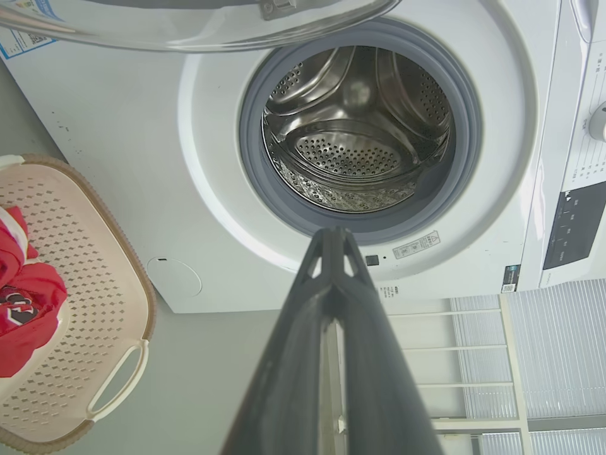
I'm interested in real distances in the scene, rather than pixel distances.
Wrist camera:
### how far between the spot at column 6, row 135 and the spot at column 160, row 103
Approximately 24.0 centimeters

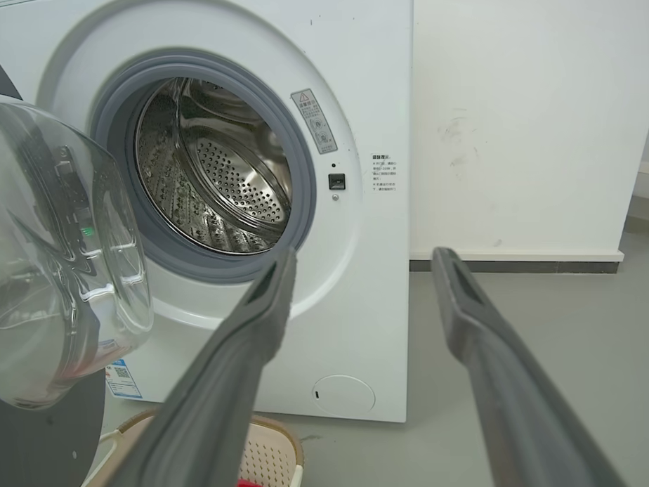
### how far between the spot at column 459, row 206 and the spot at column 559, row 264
Approximately 37.9 centimeters

